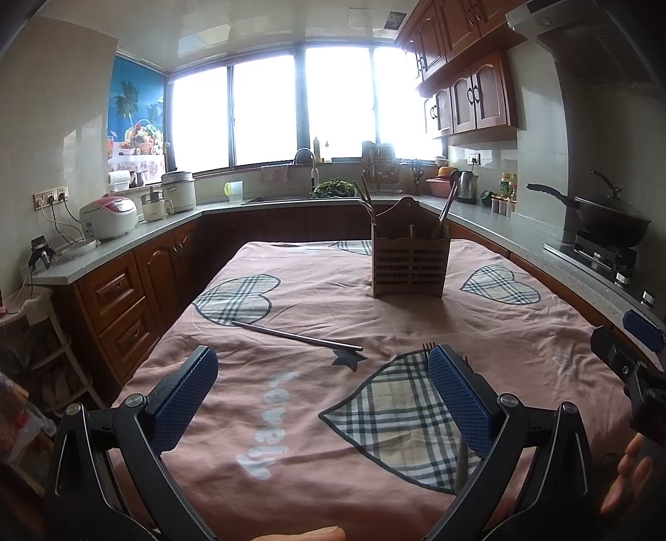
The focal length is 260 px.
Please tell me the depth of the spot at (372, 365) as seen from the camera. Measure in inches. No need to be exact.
about 12 inches
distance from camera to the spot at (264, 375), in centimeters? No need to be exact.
about 30 centimeters
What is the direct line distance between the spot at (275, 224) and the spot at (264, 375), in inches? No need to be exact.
about 54 inches
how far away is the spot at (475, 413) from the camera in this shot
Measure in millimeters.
about 63 millimeters
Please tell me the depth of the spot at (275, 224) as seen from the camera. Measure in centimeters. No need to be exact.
about 158 centimeters
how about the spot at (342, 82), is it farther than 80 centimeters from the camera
yep
